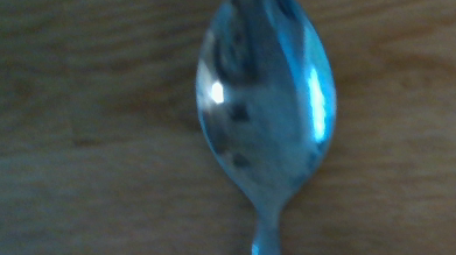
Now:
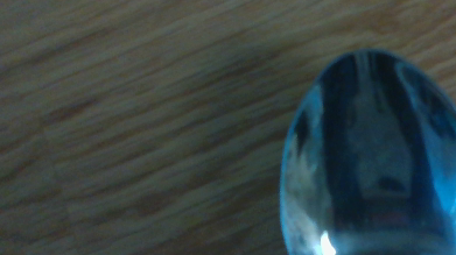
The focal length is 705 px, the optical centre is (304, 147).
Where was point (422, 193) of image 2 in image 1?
[284, 89]
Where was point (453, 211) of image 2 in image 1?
[302, 104]
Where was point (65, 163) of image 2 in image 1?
[70, 30]
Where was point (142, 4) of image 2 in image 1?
out of view
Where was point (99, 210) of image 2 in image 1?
[86, 65]
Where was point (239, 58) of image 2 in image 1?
out of view
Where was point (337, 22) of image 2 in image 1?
out of view
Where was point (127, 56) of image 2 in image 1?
out of view
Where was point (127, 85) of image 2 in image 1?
out of view
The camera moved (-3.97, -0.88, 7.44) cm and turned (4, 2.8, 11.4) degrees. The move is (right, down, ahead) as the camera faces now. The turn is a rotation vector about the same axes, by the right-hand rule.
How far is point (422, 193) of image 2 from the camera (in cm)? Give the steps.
In image 1: (284, 89)
Lens distortion: small
With the camera's turn undone = (284, 89) rotated by (-4, -2.8, -11.4) degrees = (244, 146)
Disparity in x = 244 - 422 = -178 px
Pixels from centre = 244 - 304 = -60 px
Depth = (focal length * move right - pixels from centre * move ahead) / disparity = (705 * (-3.97) - (-60) * 7.44) / (-178) = (-2798.85 - (-446.4)) / (-178) = -2352.45 / (-178) = 13.2 cm
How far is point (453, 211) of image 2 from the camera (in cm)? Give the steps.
In image 1: (302, 104)
Lens distortion: small
With the camera's turn undone = (302, 104) rotated by (-4, -2.8, -11.4) degrees = (264, 158)
Disparity in x = 264 - 453 = -189 px
Pixels from centre = 264 - 304 = -40 px
Depth = (focal length * move right - pixels from centre * move ahead) / disparity = (705 * (-3.97) - (-40) * 7.44) / (-189) = (-2798.85 - (-297.6)) / (-189) = -2501.25 / (-189) = 13.2 cm
